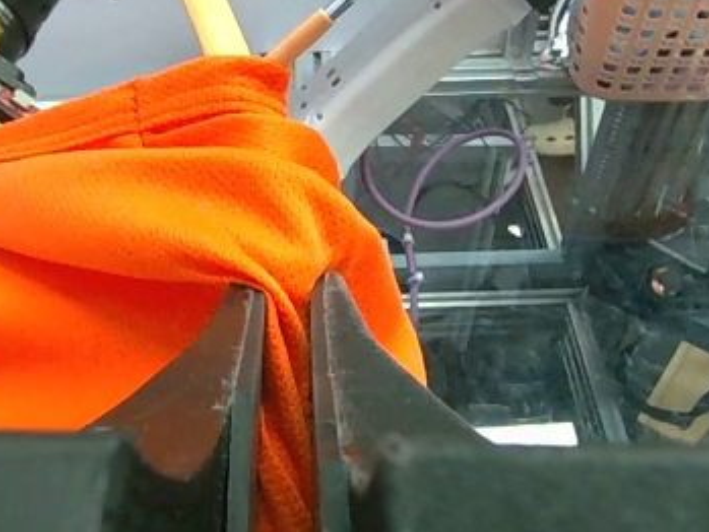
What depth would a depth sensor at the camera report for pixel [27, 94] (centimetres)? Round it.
35 centimetres

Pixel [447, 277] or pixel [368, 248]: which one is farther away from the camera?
Pixel [447, 277]

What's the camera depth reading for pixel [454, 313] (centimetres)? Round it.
63 centimetres

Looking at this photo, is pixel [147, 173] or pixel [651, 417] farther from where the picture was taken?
Pixel [651, 417]

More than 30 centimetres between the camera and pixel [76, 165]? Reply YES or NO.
NO

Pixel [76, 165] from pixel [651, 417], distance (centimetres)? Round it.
52 centimetres

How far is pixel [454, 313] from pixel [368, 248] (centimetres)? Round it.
49 centimetres

